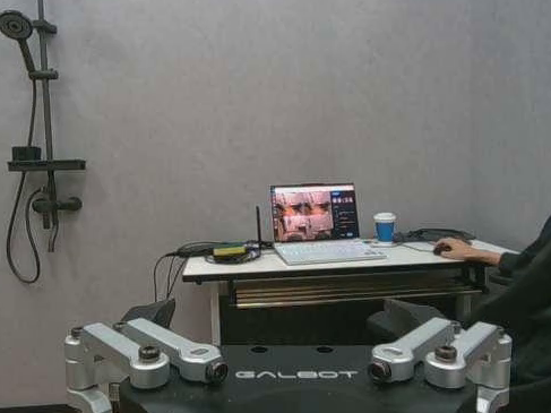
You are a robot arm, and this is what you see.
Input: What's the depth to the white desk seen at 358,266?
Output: 1.27 meters
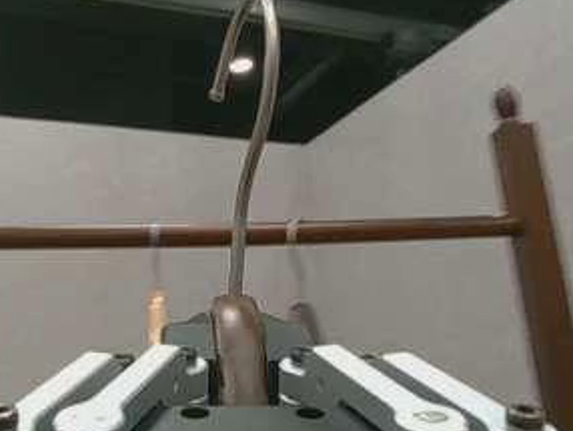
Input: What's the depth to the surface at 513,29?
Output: 1.50 meters
